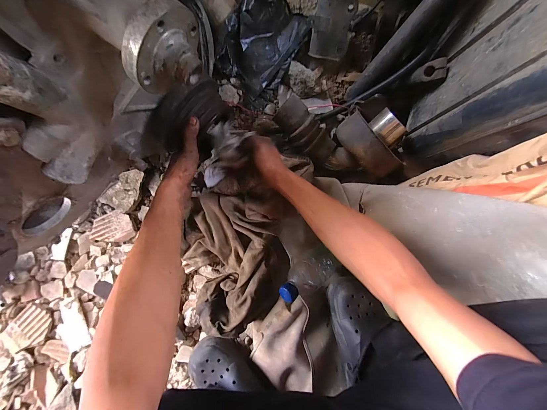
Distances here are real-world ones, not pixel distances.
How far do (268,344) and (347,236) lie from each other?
333 millimetres

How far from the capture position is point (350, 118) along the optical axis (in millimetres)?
528

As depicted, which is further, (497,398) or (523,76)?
(523,76)

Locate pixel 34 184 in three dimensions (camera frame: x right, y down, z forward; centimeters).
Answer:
(-30.1, -2.6, 30.1)

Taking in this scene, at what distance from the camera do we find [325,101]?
62.4 centimetres

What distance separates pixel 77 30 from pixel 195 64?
0.105 m

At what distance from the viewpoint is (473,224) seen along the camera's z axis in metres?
0.335

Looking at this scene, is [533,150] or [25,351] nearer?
[533,150]

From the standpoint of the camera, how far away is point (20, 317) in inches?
22.19

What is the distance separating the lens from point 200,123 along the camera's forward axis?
1.356 ft

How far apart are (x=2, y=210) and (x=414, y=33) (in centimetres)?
72.2

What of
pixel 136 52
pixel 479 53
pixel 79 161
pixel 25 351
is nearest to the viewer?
pixel 136 52

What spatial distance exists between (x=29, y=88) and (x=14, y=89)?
0.035 feet

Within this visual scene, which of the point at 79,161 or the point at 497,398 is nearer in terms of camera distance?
the point at 497,398

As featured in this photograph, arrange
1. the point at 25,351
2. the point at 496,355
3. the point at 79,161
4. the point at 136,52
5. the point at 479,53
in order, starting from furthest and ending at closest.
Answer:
1. the point at 25,351
2. the point at 479,53
3. the point at 79,161
4. the point at 496,355
5. the point at 136,52

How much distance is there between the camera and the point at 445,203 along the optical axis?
0.357 m

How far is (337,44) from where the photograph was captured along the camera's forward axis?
596 mm

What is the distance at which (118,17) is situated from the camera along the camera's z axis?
17.8 centimetres

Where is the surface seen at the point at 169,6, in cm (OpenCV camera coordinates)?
(-7.5, -14.2, 17.2)

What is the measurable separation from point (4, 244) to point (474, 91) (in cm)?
64.7

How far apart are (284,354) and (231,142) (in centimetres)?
46.6

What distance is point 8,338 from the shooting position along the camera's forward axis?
1.837ft

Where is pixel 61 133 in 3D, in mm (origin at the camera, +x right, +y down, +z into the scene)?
(-208, -70, 234)
